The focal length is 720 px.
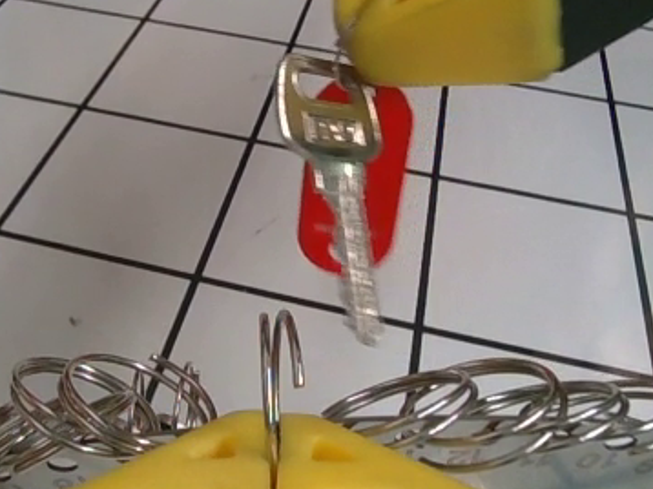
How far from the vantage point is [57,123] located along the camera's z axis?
384mm

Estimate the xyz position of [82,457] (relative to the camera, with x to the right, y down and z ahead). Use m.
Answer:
(-0.034, 0.029, 0.100)

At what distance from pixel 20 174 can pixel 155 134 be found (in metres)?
0.074

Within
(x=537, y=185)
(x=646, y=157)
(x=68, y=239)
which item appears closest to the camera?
(x=68, y=239)

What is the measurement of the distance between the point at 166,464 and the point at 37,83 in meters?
0.381

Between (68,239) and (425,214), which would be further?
(425,214)

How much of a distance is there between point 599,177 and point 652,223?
0.120 ft

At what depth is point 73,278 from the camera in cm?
31.6

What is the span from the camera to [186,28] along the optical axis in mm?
461

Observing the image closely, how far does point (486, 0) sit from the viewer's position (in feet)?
0.402

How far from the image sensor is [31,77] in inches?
16.14

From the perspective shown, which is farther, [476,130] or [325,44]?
[325,44]

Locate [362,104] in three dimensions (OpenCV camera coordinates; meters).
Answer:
(0.007, -0.027, 0.137)

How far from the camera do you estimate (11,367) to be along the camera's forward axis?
283mm

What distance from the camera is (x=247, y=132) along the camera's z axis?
396 mm

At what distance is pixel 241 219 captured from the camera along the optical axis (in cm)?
35.2

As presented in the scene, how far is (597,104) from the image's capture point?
17.58 inches

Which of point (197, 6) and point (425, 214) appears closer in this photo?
point (425, 214)

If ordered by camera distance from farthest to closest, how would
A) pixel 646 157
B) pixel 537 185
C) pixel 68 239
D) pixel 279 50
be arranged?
pixel 279 50 → pixel 646 157 → pixel 537 185 → pixel 68 239

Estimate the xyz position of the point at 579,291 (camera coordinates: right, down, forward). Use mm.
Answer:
(115, 21, 345)

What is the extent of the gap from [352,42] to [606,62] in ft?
1.311

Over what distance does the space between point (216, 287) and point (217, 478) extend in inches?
9.84

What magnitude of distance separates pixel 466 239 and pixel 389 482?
0.290 meters
